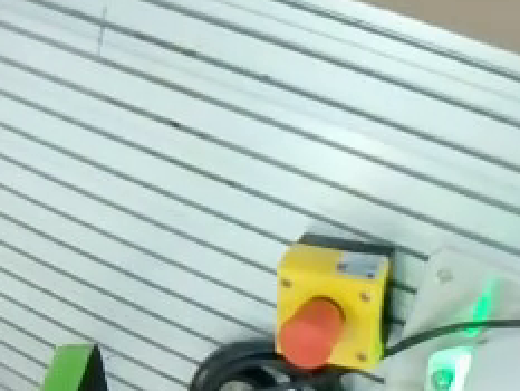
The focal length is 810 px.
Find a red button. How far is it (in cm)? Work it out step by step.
Location: (309, 334)
Endpoints: (294, 364), (326, 300)
Size in the image = √((326 - 294)² + (364 - 300)²) = 72 px
Actual size ≈ 4.9 cm
Depth = focal length × actual size / size in the image = 810 × 4.9 / 72 = 55.1 cm
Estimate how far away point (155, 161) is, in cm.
63.6
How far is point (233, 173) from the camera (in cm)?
61.5
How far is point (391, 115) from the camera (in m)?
0.557
